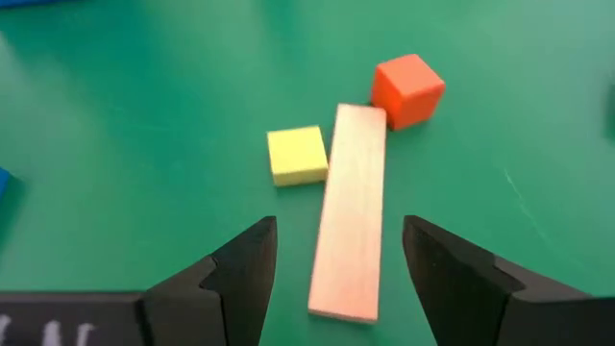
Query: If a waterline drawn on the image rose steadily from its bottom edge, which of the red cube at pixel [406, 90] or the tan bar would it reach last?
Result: the red cube
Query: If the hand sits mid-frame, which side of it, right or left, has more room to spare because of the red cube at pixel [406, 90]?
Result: left
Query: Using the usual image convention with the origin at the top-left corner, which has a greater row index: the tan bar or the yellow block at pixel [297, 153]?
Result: the tan bar
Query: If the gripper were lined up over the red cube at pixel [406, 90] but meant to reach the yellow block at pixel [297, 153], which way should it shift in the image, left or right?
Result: left
